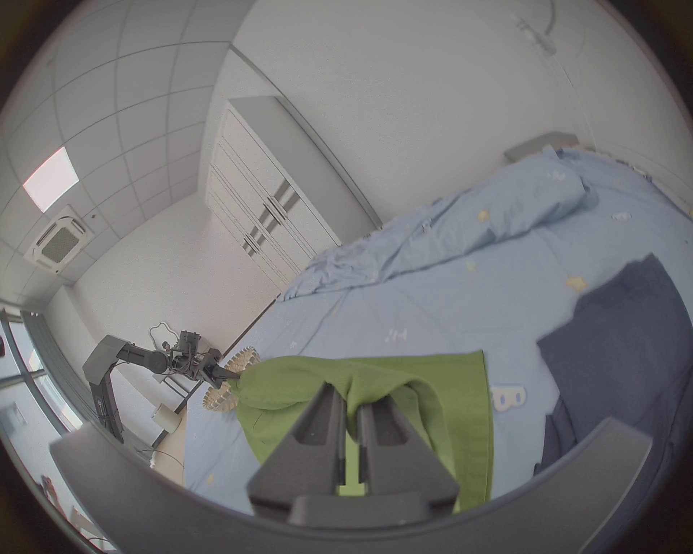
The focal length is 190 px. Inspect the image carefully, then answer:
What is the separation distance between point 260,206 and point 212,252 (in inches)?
90.69

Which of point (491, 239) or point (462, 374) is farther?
point (491, 239)

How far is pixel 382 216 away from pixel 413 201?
1.070ft

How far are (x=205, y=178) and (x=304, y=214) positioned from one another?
9.065ft

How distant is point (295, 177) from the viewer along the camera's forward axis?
1.239m

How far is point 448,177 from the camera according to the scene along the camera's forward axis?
113.0 cm

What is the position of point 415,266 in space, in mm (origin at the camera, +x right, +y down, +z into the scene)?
(199, -33, 511)

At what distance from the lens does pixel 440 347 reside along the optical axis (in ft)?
0.905

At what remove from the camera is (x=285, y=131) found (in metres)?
1.255

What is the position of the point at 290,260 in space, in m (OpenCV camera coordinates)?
(-0.575, -0.187, 1.913)

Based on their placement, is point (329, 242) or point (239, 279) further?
point (239, 279)

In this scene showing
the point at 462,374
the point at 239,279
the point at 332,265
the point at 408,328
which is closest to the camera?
the point at 462,374

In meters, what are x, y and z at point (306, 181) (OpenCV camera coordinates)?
(-0.293, -0.722, 1.297)

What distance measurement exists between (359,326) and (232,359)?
585 mm

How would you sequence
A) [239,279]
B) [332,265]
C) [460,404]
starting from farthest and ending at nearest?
[239,279], [332,265], [460,404]

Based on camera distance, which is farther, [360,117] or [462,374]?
[360,117]

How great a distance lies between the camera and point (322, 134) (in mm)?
1358

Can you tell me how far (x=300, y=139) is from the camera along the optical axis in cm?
134.1

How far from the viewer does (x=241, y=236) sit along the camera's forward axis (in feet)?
7.064

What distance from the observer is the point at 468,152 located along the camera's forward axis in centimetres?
95.0

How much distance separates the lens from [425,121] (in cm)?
96.2

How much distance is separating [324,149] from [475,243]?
1569mm

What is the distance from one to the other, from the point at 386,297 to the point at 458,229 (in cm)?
26.7
